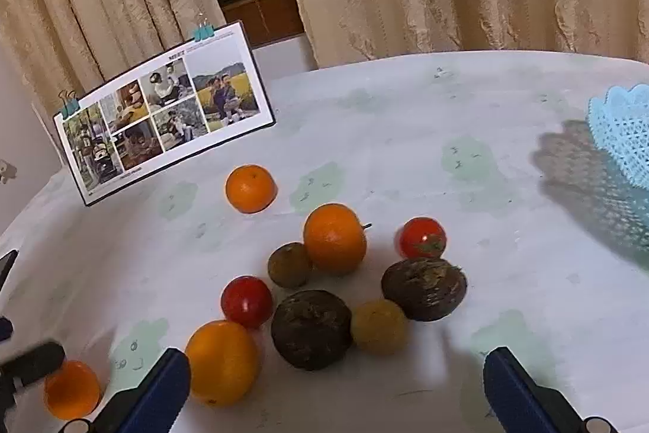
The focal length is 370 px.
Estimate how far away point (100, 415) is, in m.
0.069
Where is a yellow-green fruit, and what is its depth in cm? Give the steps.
Position in the image: (378, 323)
Edges: (351, 327), (408, 327)
Size in the image = 408 − 351 = 57 px
True size ≈ 2.5 cm
Depth = focal length × true size / size in the image = 370 × 2.5 / 57 = 16.2 cm
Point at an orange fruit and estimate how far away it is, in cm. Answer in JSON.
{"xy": [220, 349], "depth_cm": 15.6}
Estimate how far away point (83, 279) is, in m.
0.288
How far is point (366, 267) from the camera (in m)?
0.213
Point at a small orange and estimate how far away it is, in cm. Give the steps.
Position in the image: (250, 186)
Edges: (239, 167), (261, 210)
Size in the image = √((261 − 239)² + (210 − 167)²) = 48 px
True size ≈ 3.8 cm
Depth = focal length × true size / size in the image = 370 × 3.8 / 48 = 29.3 cm
